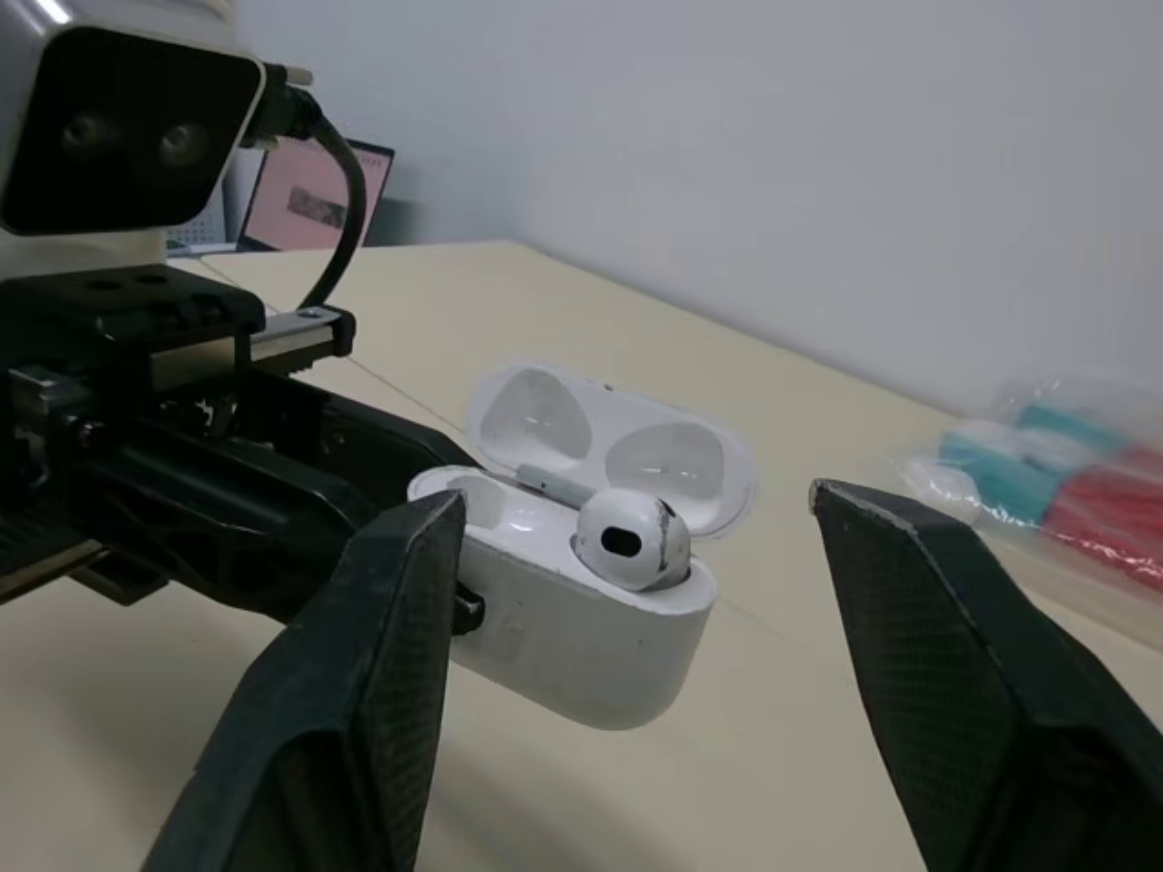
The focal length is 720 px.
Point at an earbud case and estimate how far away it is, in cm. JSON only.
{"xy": [600, 653], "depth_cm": 10.0}
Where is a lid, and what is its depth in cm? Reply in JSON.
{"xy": [595, 435], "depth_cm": 11.8}
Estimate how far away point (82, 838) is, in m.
0.180
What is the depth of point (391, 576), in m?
0.071
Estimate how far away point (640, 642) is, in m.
0.097
